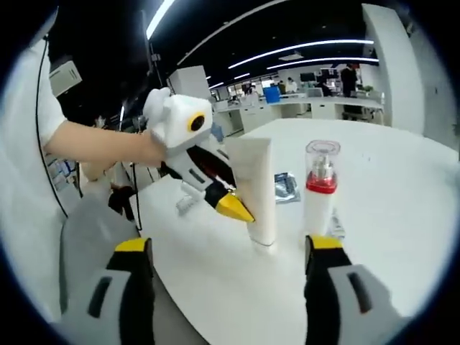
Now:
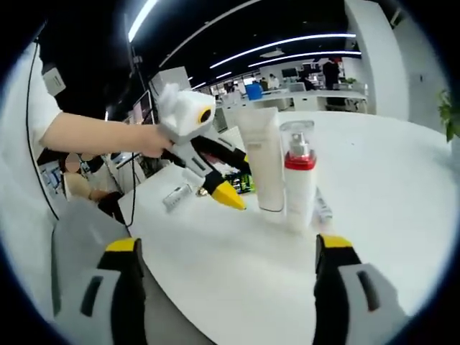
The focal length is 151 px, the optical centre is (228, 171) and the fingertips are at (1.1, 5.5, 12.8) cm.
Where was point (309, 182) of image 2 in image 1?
[328, 204]
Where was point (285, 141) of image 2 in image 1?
[310, 162]
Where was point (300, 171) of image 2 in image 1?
[321, 194]
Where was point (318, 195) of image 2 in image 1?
[333, 214]
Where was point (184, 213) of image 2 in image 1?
[196, 219]
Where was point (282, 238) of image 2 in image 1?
[294, 253]
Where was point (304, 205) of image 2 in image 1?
[320, 226]
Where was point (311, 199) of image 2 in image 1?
[328, 220]
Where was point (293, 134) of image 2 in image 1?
[318, 157]
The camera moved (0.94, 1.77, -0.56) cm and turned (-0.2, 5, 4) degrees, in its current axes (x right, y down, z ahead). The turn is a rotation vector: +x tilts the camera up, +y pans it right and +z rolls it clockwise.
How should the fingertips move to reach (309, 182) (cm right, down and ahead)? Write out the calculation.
Same point in image 1: (328, 204)
Lens distortion: too large to triangulate
Depth by eye ≈ 15.7 cm
Right of the camera ≈ 9.3 cm
Down from the camera ≈ 1.2 cm
From the fingertips = (right, down, depth) - fingertips = (9.3, 1.2, 15.7) - (1.1, 5.5, 12.8) = (8.2, -4.3, 2.9) cm
Is that point where the fingertips would close? no
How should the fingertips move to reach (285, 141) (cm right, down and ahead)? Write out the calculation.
Same point in image 1: (310, 162)
Lens distortion: large, but it has little effect on this depth
Corrected for the turn = (310, 162) rotated by (0.2, -5, -4) degrees = (293, 157)
Disparity in y = 157 - 141 = 16 px
Pixels from centre = 157 - 171 = -14 px
Depth = (focal length * move down - pixels from centre * move ahead) / disparity = (151 * 1.77 - (-14) * (-0.56)) / 16 = (267.27 - 7.84) / 16 = 259.43 / 16 = 16.2 cm
Right of the camera ≈ 6.5 cm
Down from the camera ≈ -3.5 cm
From the fingertips = (right, down, depth) - fingertips = (6.5, -3.5, 16.2) - (1.1, 5.5, 12.8) = (5.4, -9.0, 3.4) cm
Is that point where the fingertips would close? no
